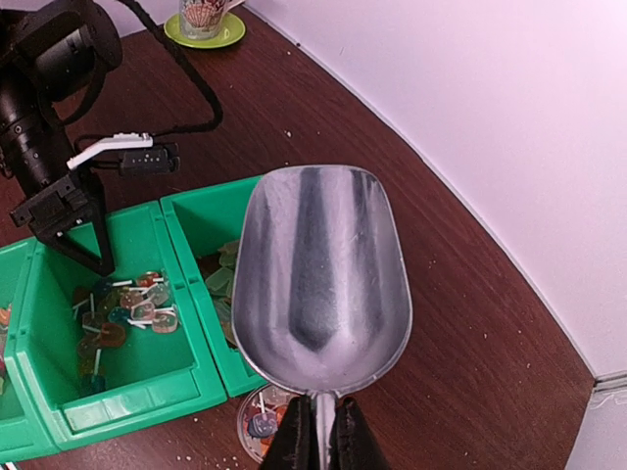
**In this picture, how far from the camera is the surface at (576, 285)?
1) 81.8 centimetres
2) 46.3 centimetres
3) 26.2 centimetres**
2

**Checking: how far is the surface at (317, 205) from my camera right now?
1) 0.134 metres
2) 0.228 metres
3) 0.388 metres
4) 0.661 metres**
1

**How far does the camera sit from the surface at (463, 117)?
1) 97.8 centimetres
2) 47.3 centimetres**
2

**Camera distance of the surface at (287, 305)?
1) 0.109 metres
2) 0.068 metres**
1

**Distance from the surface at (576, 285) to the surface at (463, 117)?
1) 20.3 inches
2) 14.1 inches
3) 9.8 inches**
2

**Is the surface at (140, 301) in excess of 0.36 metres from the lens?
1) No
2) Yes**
1

